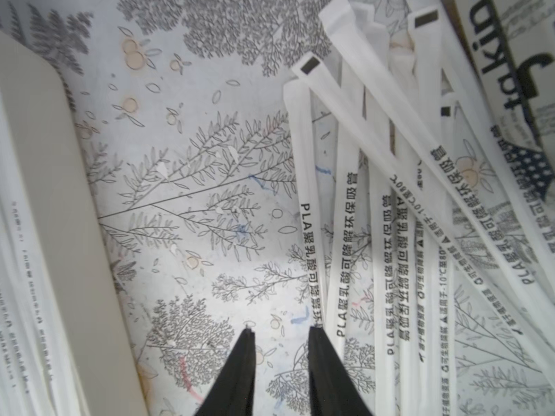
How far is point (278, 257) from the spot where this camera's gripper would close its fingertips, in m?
0.055

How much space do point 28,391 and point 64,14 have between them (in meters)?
0.235

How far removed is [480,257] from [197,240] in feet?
0.562

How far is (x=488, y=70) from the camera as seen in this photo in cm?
10.9

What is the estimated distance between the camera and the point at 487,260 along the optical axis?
13.5 centimetres

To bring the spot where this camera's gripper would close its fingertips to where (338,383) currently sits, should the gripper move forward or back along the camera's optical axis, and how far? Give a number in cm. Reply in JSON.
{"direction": "back", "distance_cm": 3.0}

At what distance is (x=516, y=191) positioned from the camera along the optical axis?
12.5 cm

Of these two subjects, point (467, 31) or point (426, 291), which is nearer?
point (467, 31)

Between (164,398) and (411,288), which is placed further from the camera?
(164,398)

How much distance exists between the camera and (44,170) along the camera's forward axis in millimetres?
120

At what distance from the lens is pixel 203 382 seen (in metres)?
0.160

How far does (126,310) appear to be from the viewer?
159 mm

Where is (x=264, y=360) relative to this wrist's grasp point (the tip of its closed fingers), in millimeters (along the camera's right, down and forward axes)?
(-11, 43, 59)

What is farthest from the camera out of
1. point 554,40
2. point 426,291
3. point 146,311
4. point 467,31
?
point 146,311

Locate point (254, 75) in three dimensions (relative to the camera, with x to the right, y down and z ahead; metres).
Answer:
(-0.013, -0.071, 0.134)

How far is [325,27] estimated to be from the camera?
117 mm

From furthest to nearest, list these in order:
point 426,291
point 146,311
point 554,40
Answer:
point 146,311
point 426,291
point 554,40

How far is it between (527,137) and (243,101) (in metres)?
0.142

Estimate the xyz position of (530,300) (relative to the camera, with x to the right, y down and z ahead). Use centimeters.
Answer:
(14.5, 4.9, 13.1)

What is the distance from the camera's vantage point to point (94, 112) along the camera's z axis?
0.145 metres

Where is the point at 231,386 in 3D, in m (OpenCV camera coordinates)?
(-0.013, 0.046, 0.064)

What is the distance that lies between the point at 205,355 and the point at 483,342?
17.5 cm

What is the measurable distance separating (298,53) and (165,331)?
0.182 metres

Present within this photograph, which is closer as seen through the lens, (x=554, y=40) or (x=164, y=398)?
(x=554, y=40)

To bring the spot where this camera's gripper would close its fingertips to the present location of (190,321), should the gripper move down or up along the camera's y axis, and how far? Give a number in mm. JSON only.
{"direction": "down", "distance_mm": 20}

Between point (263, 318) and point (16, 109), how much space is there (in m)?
0.163

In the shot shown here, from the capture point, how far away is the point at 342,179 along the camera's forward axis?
133 millimetres
